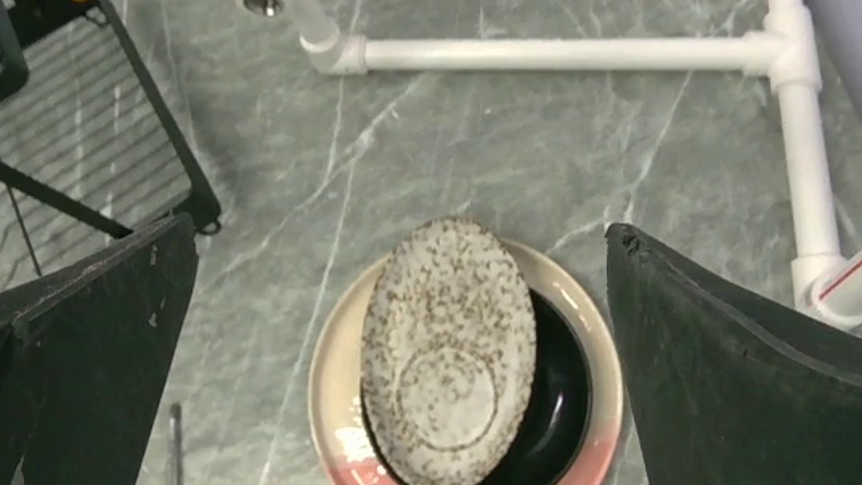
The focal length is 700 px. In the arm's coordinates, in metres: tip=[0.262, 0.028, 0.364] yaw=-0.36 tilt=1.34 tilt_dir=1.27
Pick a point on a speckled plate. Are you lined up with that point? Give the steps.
Speckled plate: pixel (450, 325)
Where the gripper would land if it went straight down: (528, 405)
Offset right in the picture ≈ -0.049 m
Offset up in the picture ≈ 0.051 m
Picture right, in the arm's axes = (cos(yaw), sin(yaw)) = (cos(-0.36), sin(-0.36)) = (0.936, -0.352)
Picture up, in the arm's axes = (-sin(yaw), cos(yaw)) = (0.352, 0.936)
Move = offset right * picture right + offset up * picture up = -0.049 * (0.936, -0.352) + 0.051 * (0.352, 0.936) = (-0.028, 0.065) m
New position = tip + move = (0.262, 0.028) + (-0.028, 0.065) = (0.234, 0.093) m
Distance to move = sqrt((-0.028)^2 + 0.065^2) = 0.071 m
Lined up (within 0.02 m)? 0.071 >= 0.02, so no
